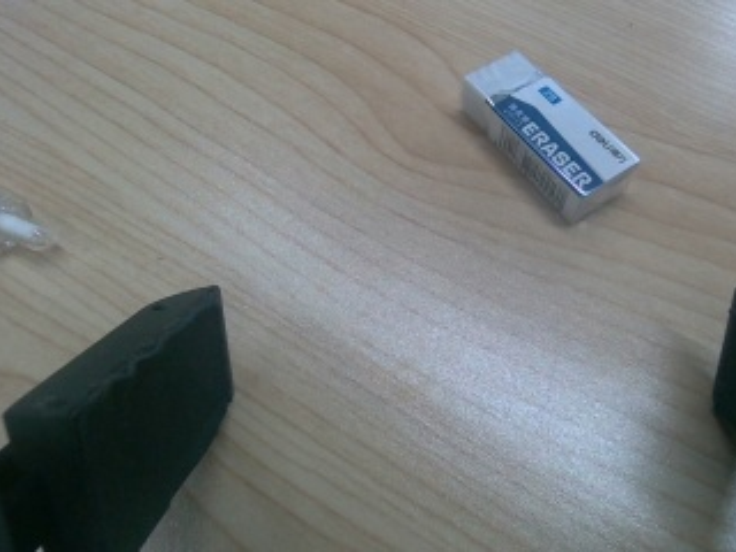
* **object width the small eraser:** 0.8 inches.
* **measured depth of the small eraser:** 4.3 inches.
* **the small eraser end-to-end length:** 1.8 inches.
